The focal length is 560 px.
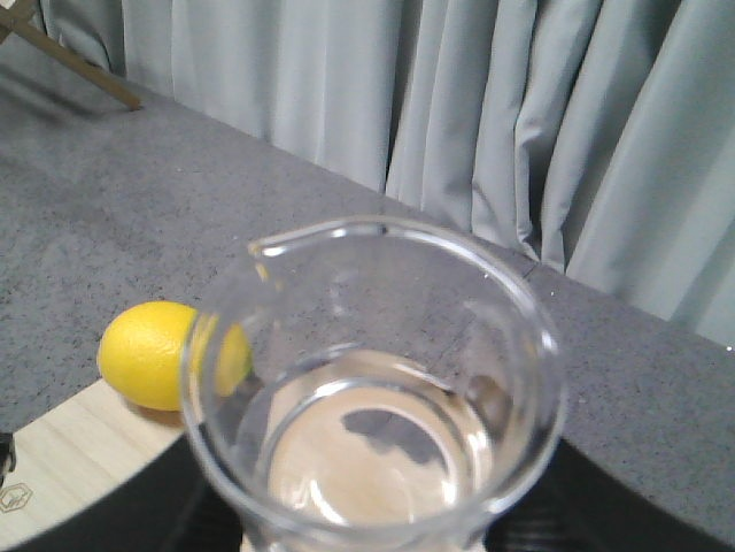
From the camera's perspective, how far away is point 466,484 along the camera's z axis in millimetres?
94

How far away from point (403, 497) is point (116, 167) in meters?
0.629

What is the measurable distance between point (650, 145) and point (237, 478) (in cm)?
49.1

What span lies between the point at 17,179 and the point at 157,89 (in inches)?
12.38

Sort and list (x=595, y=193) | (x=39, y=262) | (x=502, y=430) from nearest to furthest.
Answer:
1. (x=502, y=430)
2. (x=39, y=262)
3. (x=595, y=193)

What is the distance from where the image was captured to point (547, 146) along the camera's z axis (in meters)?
0.523

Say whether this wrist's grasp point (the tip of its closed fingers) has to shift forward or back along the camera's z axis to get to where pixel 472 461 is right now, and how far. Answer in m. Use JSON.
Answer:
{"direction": "back", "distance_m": 0.027}

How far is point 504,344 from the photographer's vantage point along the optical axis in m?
0.139

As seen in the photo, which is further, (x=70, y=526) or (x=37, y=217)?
(x=37, y=217)

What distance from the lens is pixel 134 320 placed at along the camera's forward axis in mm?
334

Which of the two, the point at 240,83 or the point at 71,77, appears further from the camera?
the point at 71,77

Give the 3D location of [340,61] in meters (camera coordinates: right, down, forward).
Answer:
(-0.035, -0.226, 0.630)

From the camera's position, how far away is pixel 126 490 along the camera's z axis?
0.073 meters

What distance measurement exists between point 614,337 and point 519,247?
5.35 inches

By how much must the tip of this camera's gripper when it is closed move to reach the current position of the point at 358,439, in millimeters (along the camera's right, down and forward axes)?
(-3, 6, 3)

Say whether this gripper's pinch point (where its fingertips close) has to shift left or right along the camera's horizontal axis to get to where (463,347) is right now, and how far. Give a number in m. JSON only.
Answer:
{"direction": "right", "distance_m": 0.022}

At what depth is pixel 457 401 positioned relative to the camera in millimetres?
105

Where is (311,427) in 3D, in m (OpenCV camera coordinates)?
(-0.013, 0.035, 0.121)

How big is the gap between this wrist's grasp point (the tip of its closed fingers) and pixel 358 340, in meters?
0.025

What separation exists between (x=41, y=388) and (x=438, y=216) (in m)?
0.415

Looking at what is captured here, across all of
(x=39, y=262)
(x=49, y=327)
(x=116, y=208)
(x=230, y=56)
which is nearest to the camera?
(x=49, y=327)

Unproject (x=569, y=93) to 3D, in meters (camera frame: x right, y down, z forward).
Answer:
(0.172, -0.149, 0.495)

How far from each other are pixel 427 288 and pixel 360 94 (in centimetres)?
53.7

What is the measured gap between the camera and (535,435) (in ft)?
0.279

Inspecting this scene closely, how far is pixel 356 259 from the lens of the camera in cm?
12.4

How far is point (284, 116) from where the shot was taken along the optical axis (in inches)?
28.92

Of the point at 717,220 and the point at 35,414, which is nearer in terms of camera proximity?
the point at 35,414
